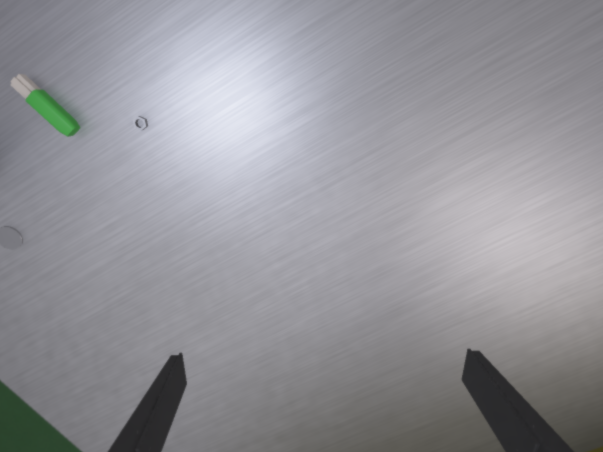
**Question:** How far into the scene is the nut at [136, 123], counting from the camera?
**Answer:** Approx. 28.0cm.

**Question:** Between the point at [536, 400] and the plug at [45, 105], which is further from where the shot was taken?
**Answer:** The point at [536, 400].

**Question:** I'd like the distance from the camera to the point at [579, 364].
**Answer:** Approx. 38.9cm.

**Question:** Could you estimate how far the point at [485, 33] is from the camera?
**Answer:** Approx. 27.0cm.

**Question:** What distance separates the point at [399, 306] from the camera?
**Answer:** Approx. 35.4cm.

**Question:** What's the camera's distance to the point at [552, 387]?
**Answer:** Approx. 40.0cm.

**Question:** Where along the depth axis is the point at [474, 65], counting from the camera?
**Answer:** Approx. 27.7cm.

